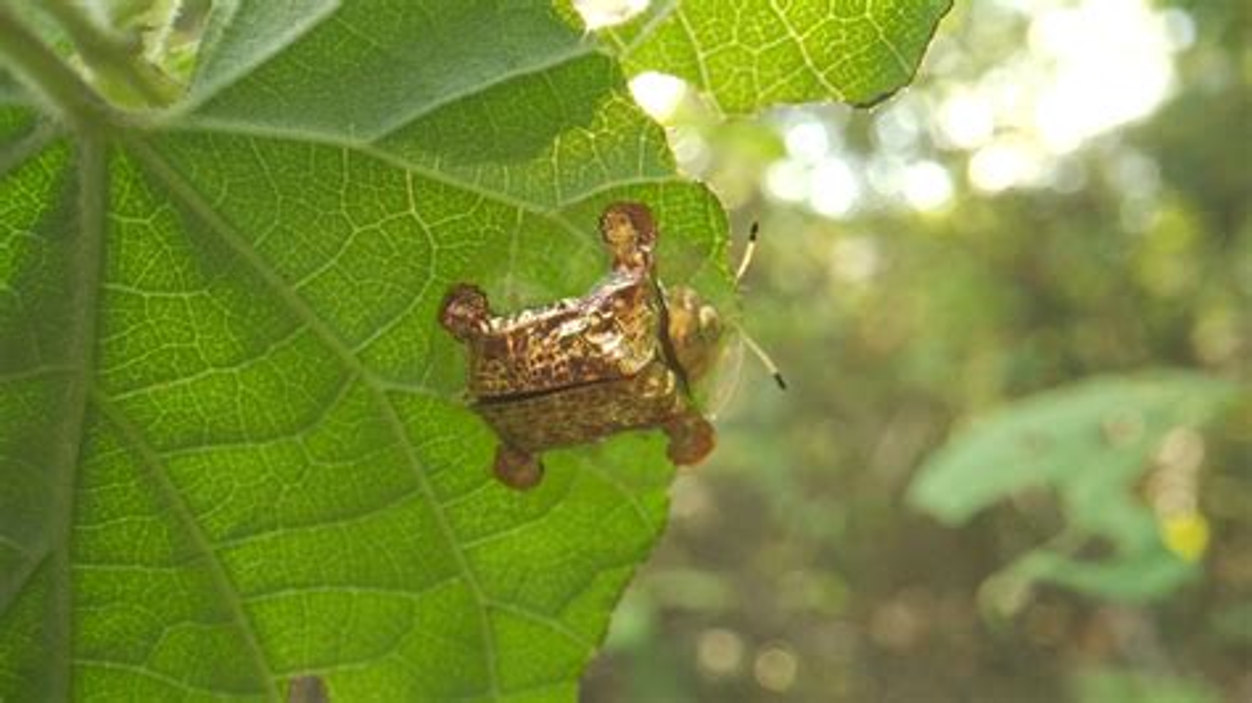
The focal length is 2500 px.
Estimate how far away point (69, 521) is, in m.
0.092
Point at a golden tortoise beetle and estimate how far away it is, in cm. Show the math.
Location: (590, 358)
Edges: (471, 397), (746, 265)
Size in pixels = √((746 - 471)² + (397 - 265)²) = 305 px
Real size ≈ 1.2 cm
Distance = focal length · real size / size in pixels = 2500 · 1.2 / 305 = 9.8 cm
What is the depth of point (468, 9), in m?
0.089
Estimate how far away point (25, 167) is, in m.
0.088
